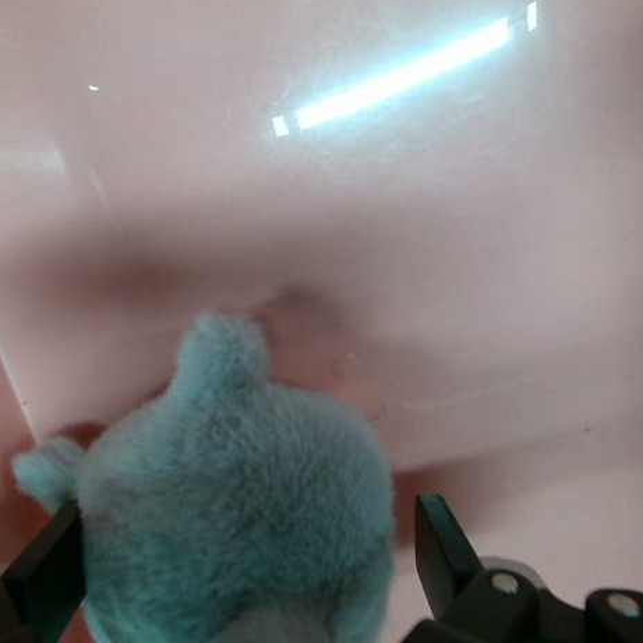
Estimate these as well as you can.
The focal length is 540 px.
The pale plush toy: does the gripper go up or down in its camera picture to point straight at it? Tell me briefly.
Up, in the image.
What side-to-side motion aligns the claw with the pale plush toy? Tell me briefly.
About 0.3 centimeters left.
